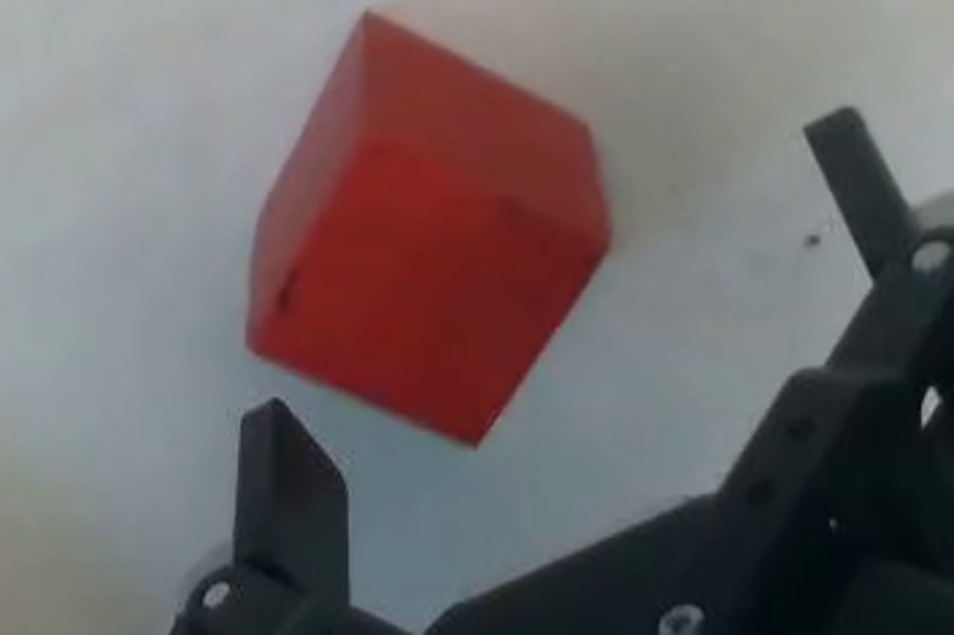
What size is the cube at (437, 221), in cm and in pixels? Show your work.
Physical size ~ 6.7 cm
Opposite edges: (350, 393), (509, 83)
Size in pixels = sqrt((509 - 350)**2 + (393 - 83)**2) = 348 px
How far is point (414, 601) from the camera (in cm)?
39.5
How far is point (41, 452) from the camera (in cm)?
36.9
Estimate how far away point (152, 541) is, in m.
0.384
